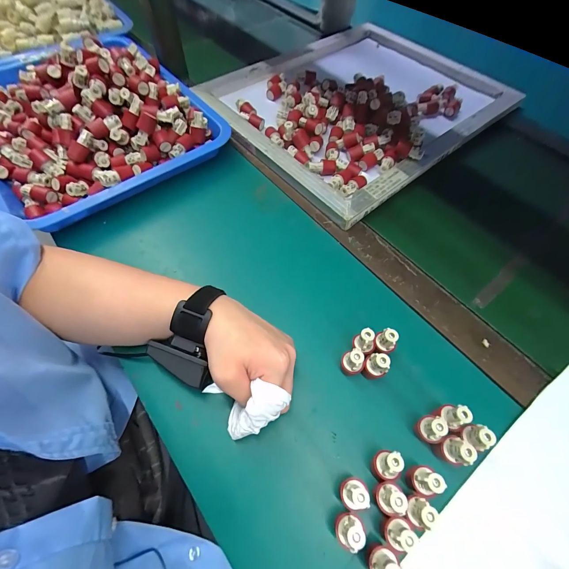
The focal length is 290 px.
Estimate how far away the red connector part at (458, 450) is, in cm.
26.7
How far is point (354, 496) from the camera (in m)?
0.241
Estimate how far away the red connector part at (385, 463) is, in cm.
26.0
